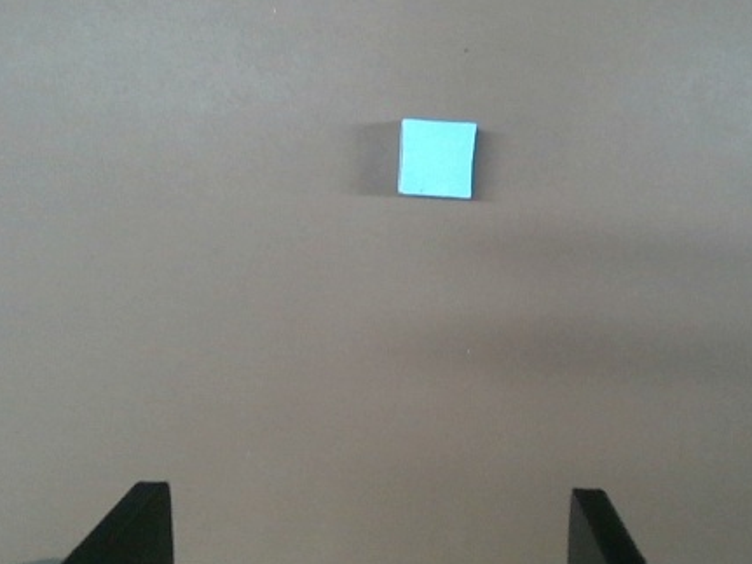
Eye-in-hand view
the blue block at (x=437, y=149) width across:
2.3 inches
the blue block at (x=437, y=149) distance from viewpoint:
21.5 inches
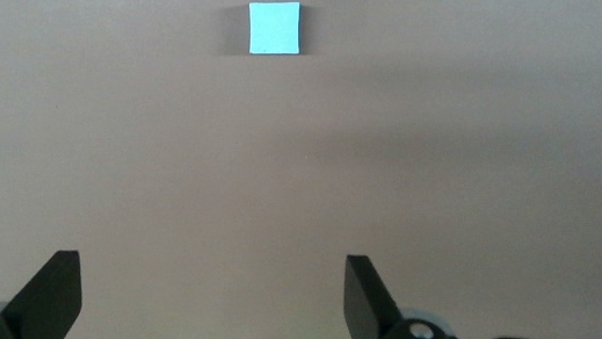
the blue block at (x=275, y=21) distance from viewpoint:
21.1 inches
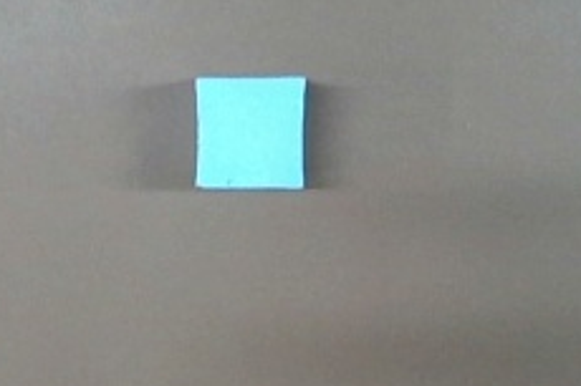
the blue block at (x=251, y=117) distance from viewpoint:
21.0 inches
